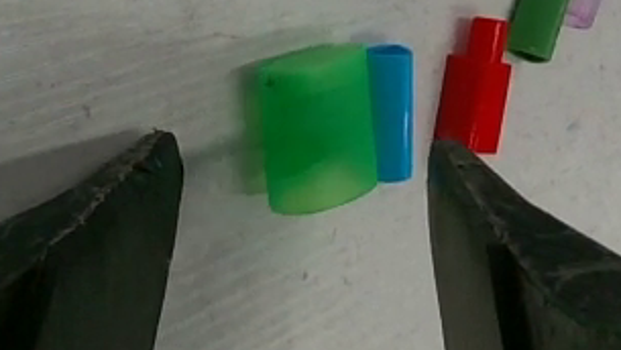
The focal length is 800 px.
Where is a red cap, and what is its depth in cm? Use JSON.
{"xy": [477, 78], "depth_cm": 19.8}
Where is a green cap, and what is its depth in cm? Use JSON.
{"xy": [314, 90], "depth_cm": 15.9}
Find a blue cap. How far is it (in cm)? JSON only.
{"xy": [387, 60], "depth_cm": 17.7}
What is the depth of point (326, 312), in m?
0.19
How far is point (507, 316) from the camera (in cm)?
7.0
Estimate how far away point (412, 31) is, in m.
0.19
